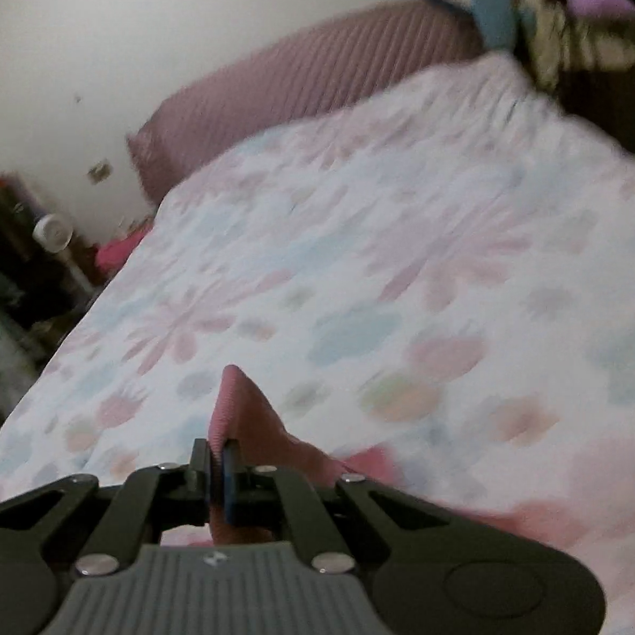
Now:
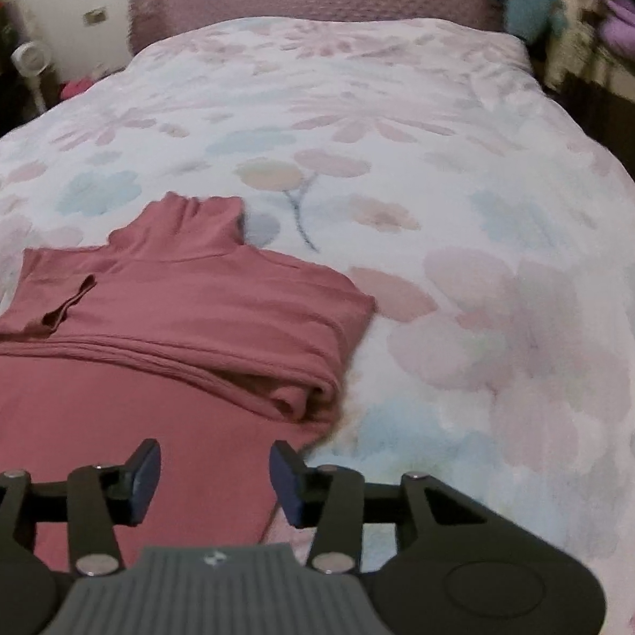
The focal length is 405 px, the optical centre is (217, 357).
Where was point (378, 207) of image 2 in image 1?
[516, 408]
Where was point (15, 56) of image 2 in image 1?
[37, 233]
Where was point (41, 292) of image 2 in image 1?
hidden
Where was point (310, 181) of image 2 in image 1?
[439, 391]
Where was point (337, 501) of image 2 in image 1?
on the gripper
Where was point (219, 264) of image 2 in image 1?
hidden
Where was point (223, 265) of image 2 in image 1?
hidden
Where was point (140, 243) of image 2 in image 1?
hidden
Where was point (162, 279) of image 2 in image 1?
hidden
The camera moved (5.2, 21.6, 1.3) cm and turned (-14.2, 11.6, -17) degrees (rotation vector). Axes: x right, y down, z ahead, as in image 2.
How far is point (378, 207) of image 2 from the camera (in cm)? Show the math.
In image 1: (516, 408)
Lens distortion: too large to triangulate
Depth ≈ 41.5 cm
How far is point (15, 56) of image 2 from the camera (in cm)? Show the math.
In image 1: (37, 233)
Lens distortion: too large to triangulate
Depth ≈ 166.8 cm
